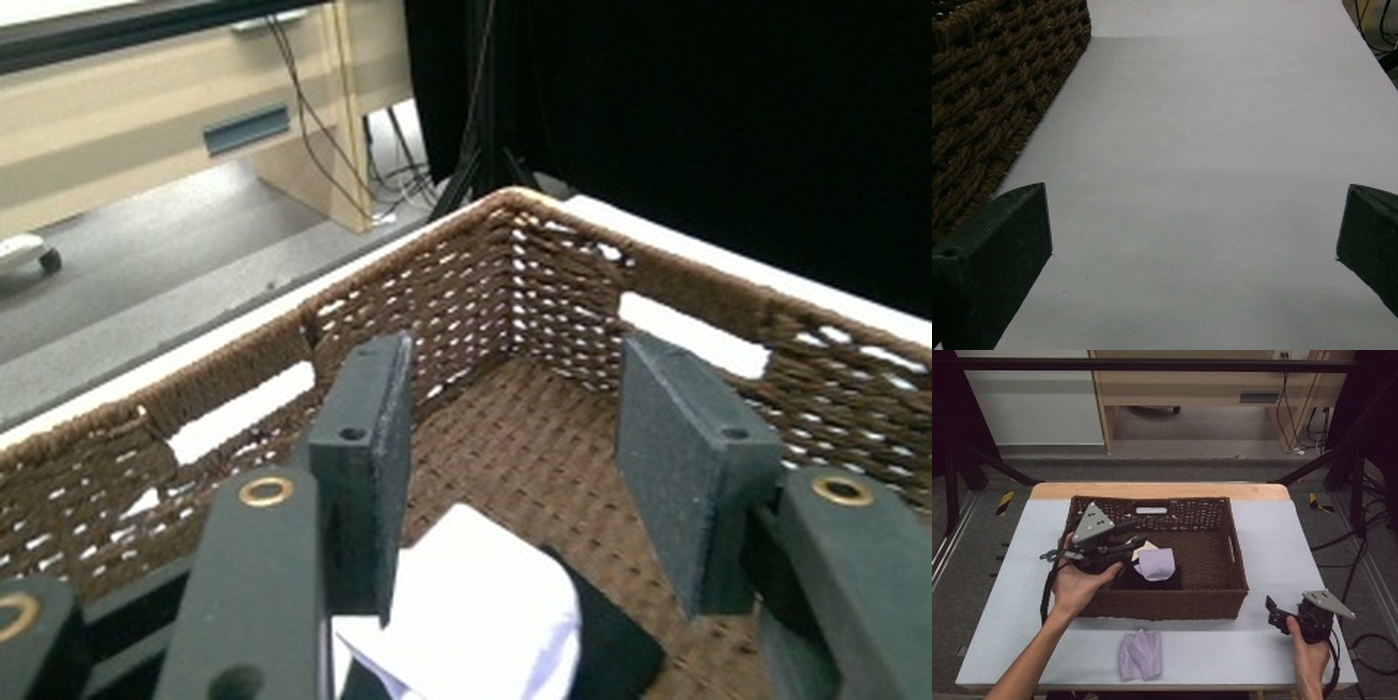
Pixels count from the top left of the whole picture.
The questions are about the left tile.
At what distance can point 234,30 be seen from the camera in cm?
133.5

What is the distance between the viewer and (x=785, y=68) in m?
1.17

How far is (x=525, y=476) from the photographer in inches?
14.03

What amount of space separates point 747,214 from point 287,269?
1.14m

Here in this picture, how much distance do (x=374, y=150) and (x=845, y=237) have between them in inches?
51.33

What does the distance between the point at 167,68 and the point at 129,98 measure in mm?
99

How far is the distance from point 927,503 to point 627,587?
0.13 meters

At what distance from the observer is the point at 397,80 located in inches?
66.44

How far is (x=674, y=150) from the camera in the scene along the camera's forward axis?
1414 millimetres

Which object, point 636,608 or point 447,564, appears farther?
point 636,608

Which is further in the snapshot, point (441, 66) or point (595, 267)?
point (441, 66)

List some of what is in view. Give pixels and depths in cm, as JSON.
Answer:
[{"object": "black cloth", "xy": [598, 631], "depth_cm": 27.5}, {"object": "white cloth", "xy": [475, 605], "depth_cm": 25.3}]

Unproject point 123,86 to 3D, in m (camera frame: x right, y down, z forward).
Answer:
(-0.690, -0.532, 1.243)

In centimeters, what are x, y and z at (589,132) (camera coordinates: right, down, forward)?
(30.5, -53.6, 156.1)

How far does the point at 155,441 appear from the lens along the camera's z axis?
0.27m

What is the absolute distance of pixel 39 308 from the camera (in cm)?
158.2

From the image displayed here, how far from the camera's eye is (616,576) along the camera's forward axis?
308 millimetres

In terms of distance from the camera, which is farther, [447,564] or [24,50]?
[24,50]
